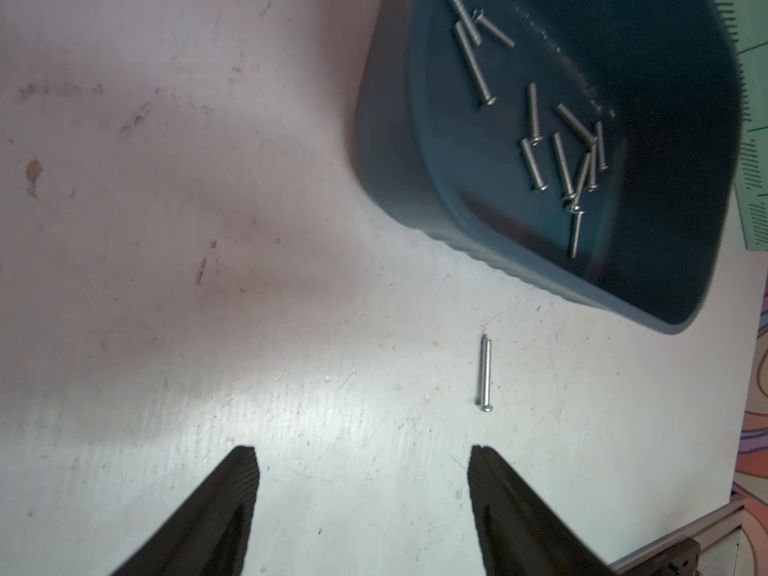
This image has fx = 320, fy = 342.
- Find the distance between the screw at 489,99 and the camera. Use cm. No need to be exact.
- 18cm
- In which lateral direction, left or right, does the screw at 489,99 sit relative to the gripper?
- right
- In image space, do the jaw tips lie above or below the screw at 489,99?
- below
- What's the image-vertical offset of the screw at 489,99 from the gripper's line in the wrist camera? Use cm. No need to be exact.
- 9cm up
